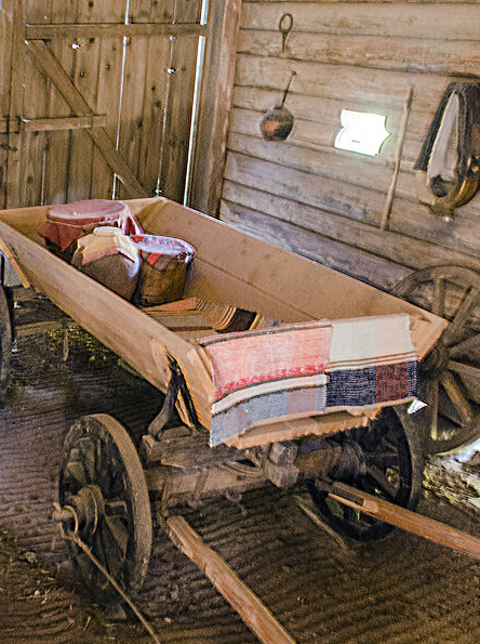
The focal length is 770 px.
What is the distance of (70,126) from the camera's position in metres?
7.07

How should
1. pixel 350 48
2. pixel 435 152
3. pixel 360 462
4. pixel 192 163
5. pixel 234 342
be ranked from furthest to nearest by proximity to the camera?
pixel 192 163
pixel 350 48
pixel 435 152
pixel 360 462
pixel 234 342

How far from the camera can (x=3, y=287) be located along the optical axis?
211 inches

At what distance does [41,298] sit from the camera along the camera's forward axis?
5.70 meters

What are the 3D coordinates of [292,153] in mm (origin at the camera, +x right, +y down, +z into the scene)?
(457, -1464, 6808)

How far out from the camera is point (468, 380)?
17.6 feet

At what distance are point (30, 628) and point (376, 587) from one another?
185 cm

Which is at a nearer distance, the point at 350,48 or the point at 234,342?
the point at 234,342

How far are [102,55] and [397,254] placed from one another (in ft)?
10.9

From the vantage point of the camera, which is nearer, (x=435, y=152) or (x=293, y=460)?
(x=293, y=460)

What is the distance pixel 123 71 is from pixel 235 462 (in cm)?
466

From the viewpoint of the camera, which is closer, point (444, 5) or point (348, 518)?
point (348, 518)

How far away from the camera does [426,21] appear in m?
5.51

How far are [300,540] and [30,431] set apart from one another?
2074 millimetres

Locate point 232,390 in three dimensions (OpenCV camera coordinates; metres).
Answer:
(-0.03, 0.29, 3.28)

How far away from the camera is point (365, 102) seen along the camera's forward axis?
607 centimetres

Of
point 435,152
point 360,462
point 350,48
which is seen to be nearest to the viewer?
point 360,462

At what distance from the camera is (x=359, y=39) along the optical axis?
6075 mm

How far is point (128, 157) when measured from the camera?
7628 mm

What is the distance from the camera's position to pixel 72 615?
3.66 meters

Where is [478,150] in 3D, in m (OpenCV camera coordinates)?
(1.51, -1.08, 4.97)

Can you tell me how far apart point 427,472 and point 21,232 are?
3505 mm

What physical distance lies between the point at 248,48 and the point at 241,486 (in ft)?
15.4
